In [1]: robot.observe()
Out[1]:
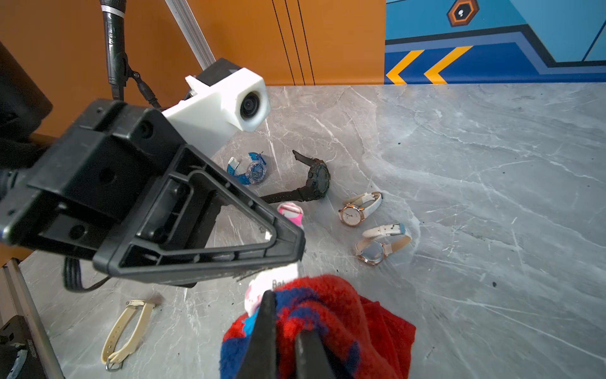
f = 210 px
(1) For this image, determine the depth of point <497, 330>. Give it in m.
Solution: Estimated at 0.200 meters.
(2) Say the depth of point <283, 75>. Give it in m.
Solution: 0.682 meters, roughly.
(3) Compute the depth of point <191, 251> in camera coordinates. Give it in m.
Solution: About 0.096 meters.
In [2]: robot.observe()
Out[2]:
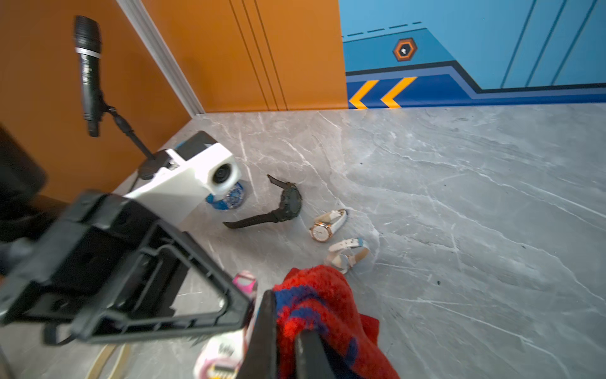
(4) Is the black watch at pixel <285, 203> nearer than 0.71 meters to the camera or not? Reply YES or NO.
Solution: YES
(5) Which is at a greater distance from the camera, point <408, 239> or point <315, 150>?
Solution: point <315, 150>
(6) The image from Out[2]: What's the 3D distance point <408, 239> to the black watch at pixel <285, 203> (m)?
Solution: Somewhere around 0.190 meters.
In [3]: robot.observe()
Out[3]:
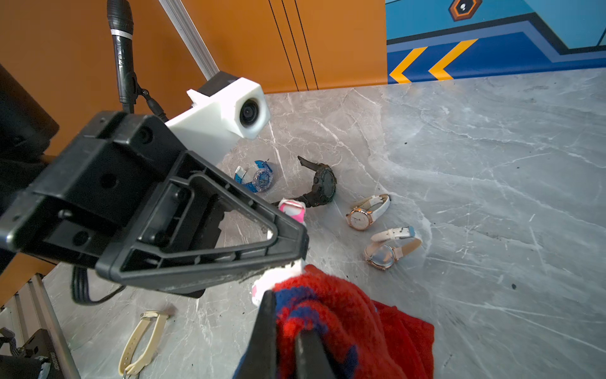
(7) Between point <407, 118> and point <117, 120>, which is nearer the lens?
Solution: That's point <117, 120>.
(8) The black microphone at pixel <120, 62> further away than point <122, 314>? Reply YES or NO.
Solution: YES
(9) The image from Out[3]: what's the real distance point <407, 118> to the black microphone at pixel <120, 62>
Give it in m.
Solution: The distance is about 0.624 meters.
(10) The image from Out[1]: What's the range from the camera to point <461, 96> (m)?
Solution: That's 0.411 meters.
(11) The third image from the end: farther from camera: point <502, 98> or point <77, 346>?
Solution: That's point <502, 98>.
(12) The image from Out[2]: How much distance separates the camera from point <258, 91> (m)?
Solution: 0.695 meters, roughly.
